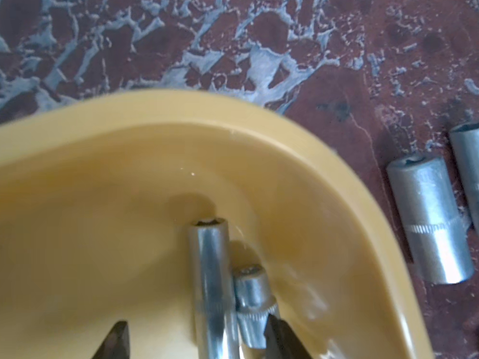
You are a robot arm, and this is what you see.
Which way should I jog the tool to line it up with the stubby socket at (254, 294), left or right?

Confirmed: right.

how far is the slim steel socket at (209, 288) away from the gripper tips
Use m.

I'd put it at 0.017 m.

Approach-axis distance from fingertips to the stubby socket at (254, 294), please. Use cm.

Around 1.7 cm to go.

